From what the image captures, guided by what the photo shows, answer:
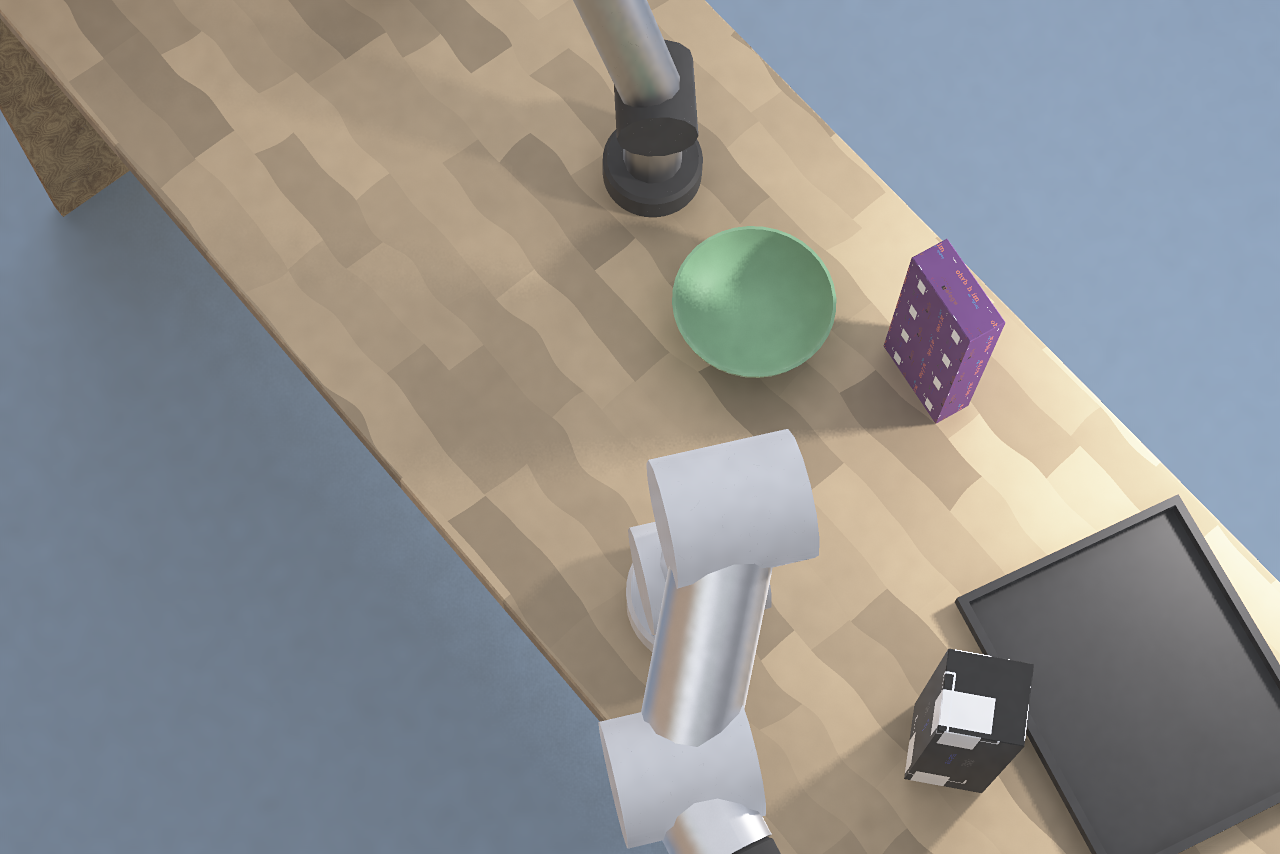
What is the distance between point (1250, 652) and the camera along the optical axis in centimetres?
180.8

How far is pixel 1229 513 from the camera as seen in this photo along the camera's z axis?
103.82 inches

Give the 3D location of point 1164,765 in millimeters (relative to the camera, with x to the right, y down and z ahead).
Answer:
(447, 288, 1772)

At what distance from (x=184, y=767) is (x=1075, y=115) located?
1452mm

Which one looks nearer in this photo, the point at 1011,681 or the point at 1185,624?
the point at 1011,681

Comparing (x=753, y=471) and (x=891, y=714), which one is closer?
(x=753, y=471)

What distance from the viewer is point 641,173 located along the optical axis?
191.0 centimetres

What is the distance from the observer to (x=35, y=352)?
269.2 centimetres

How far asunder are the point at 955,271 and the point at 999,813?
1.506ft

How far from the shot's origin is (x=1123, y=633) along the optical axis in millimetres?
1812

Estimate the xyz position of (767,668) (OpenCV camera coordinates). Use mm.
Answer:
(110, 209, 1800)

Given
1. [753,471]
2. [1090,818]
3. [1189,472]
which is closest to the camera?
[753,471]

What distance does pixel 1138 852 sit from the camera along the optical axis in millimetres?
1746

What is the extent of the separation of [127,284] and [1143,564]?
1462 mm

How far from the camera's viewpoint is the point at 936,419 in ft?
6.143

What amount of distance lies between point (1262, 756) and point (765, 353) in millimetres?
557

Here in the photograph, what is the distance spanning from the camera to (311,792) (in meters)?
2.498
